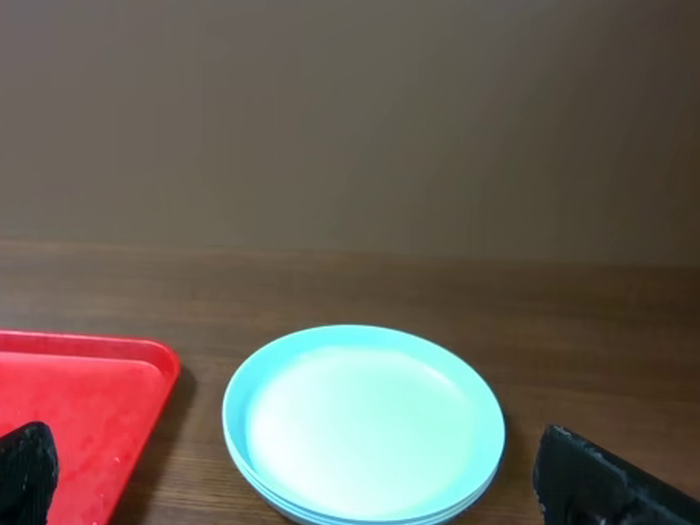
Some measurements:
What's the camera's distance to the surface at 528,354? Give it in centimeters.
The range from the camera to the surface at 528,354 is 45 cm.
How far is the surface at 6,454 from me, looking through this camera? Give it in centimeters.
The camera sees the surface at 6,454 at a depth of 7 cm.
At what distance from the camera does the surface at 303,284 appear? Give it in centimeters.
The surface at 303,284 appears at a camera distance of 54 cm.
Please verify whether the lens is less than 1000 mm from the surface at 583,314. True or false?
true
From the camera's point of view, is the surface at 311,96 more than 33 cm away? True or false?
true
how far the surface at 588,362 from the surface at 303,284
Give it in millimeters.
A string stretched from the surface at 588,362 to the surface at 303,284 would measure 277 mm.
